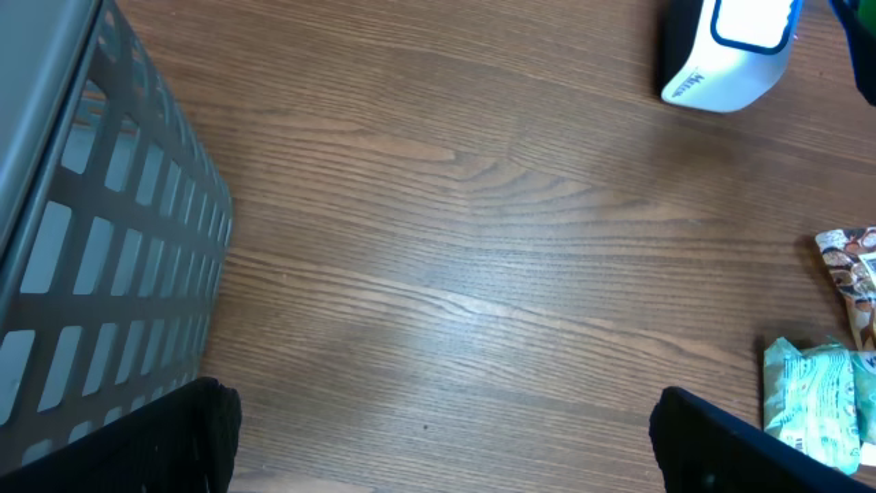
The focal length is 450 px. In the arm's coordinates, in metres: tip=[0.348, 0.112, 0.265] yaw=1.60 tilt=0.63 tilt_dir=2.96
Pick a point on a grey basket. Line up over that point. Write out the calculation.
Grey basket: at (117, 200)
Spot straight below the gripper: (388, 343)
Error right in the image: about -0.102 m
Error up in the image: about 0.058 m
Image right, in the arm's axes = (cos(yaw), sin(yaw)) = (cos(1.60), sin(1.60)) = (-0.029, 1.000)
Image up, in the arm's axes = (-sin(yaw), cos(yaw)) = (-1.000, -0.029)
Move = error right * image right + error up * image up = -0.102 * (-0.029, 1.000) + 0.058 * (-1.000, -0.029) = (-0.055, -0.104) m
Target = tip + move = (0.348, 0.112) + (-0.055, -0.104) = (0.293, 0.008) m
Length of the move = sqrt((-0.055)^2 + (-0.104)^2) = 0.118 m
Already lined up (within 0.02 m)? 0.118 >= 0.02, so no
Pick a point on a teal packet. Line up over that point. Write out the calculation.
Teal packet: at (810, 415)
Spot straight below the gripper: (388, 343)
Error right in the image: about 0.361 m
Error up in the image: about -0.062 m
Image right, in the arm's axes = (cos(yaw), sin(yaw)) = (cos(1.60), sin(1.60)) = (-0.029, 1.000)
Image up, in the arm's axes = (-sin(yaw), cos(yaw)) = (-1.000, -0.029)
Move = error right * image right + error up * image up = 0.361 * (-0.029, 1.000) + (-0.062) * (-1.000, -0.029) = (0.052, 0.363) m
Target = tip + move = (0.348, 0.112) + (0.052, 0.363) = (0.400, 0.475) m
Length of the move = sqrt(0.052^2 + 0.363^2) = 0.367 m
Already lined up (within 0.02 m)? 0.367 >= 0.02, so no
